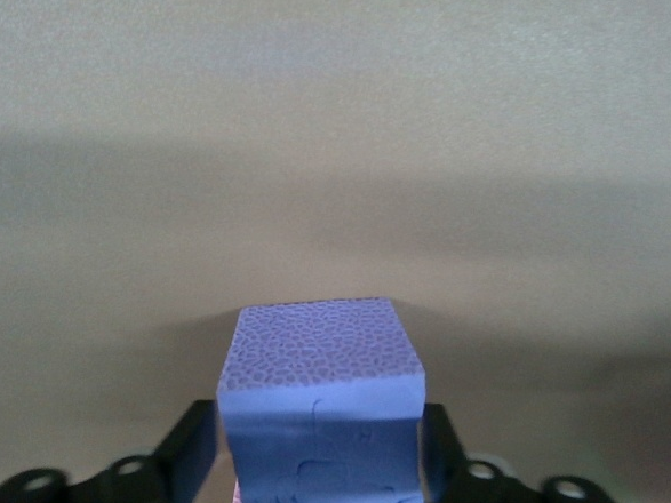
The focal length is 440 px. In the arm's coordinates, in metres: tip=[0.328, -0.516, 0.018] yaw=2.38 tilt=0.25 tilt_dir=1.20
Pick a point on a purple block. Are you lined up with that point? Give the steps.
Purple block: at (321, 386)
Spot straight below the gripper: (318, 433)
Offset right in the picture ≈ 0.001 m
Offset up in the picture ≈ 0.040 m
Picture right, in the arm's axes = (cos(yaw), sin(yaw)) = (cos(2.38), sin(2.38)) = (-0.724, 0.690)
Picture up, in the arm's axes = (-sin(yaw), cos(yaw)) = (-0.690, -0.724)
Move = offset right × picture right + offset up × picture up = 0.001 × (-0.724, 0.690) + 0.040 × (-0.690, -0.724) = (-0.028, -0.028) m
New position = tip + move = (0.328, -0.516) + (-0.028, -0.028) = (0.300, -0.544) m
Distance to move = √((-0.028)² + (-0.028)²) = 0.040 m
Lined up (within 0.02 m)? 0.040 ≥ 0.02, so no
